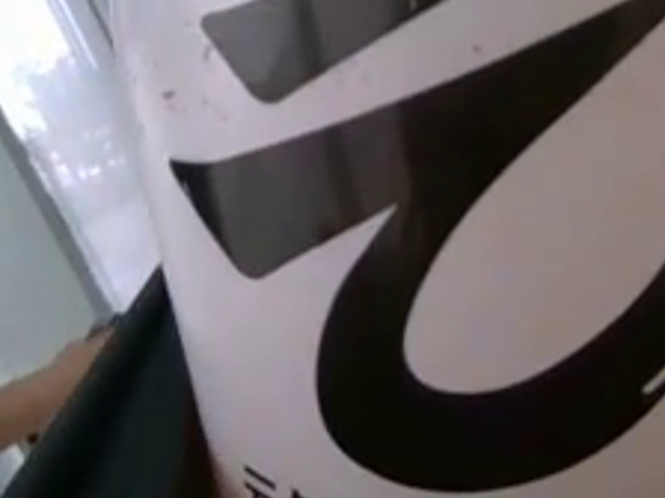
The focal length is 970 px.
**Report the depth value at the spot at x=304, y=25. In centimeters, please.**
6.3 cm

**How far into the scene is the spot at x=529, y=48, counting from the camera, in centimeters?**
6.0 cm

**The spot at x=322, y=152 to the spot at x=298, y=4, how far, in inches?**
0.4 in

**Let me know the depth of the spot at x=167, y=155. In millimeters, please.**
76 mm

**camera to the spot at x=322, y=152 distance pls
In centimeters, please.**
6.6 cm

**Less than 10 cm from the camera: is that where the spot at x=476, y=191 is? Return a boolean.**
true

